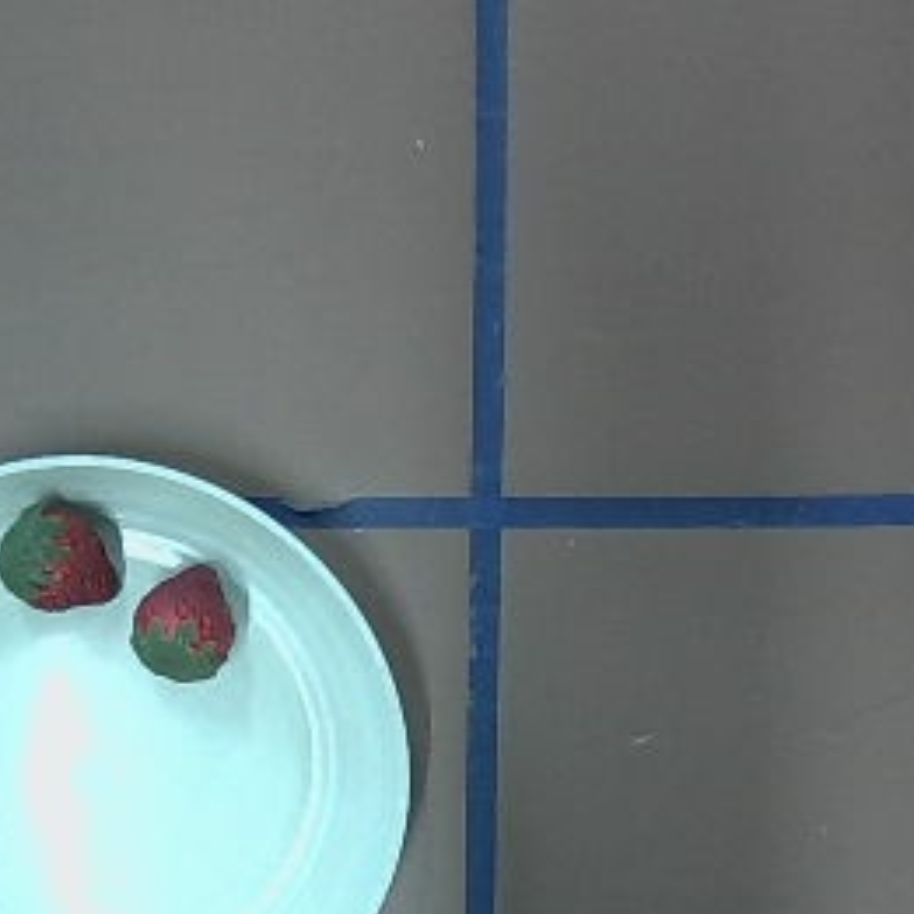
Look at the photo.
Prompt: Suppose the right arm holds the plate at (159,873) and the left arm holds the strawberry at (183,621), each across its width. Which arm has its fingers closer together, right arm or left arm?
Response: left arm

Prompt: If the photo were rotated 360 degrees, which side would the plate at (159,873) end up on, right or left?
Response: left

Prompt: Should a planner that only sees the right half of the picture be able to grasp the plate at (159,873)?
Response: no

